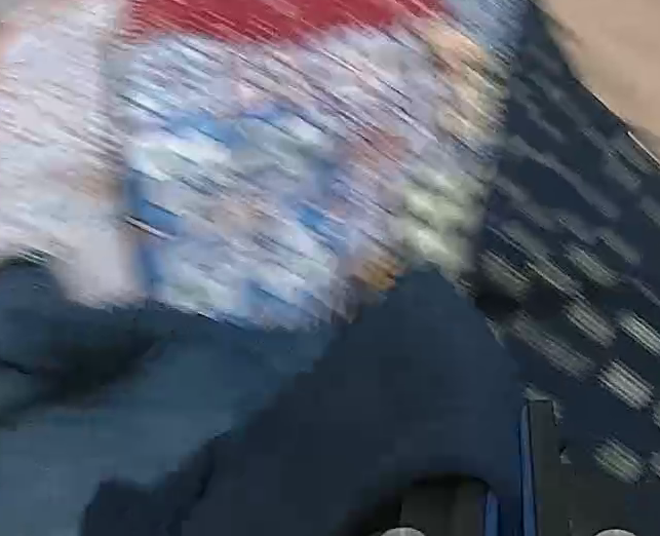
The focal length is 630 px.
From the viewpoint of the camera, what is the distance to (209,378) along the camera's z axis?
0.320 meters

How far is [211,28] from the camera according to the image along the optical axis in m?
0.400

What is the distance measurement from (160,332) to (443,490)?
0.835ft

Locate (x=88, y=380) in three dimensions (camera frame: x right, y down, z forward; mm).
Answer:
(-120, 53, 289)

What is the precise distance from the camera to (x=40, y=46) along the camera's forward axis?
39.2cm

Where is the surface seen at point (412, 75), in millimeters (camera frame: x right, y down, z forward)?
(50, -126, 398)

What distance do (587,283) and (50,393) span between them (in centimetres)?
24.7

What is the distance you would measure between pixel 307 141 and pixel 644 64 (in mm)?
200

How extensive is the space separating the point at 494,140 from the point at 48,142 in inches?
9.98

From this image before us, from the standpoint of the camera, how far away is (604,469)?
7.49 inches

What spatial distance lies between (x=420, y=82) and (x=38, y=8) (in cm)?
31.1

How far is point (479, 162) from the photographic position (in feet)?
1.064

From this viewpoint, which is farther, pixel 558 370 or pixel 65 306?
pixel 65 306

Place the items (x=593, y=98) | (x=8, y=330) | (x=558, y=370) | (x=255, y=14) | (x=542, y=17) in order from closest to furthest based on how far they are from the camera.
(x=558, y=370) → (x=8, y=330) → (x=593, y=98) → (x=542, y=17) → (x=255, y=14)

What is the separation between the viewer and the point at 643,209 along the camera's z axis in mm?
251

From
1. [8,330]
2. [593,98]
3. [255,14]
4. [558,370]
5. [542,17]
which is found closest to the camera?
[558,370]

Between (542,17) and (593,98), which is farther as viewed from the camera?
(542,17)

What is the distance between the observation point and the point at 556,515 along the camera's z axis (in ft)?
0.266

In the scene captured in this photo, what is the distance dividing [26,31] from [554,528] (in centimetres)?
47.4

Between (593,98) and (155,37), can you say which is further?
(155,37)

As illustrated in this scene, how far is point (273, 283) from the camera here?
0.360 m

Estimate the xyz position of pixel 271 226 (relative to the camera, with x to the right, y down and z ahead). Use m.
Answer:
(-0.034, -0.024, 0.366)

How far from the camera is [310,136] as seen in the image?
0.373 m
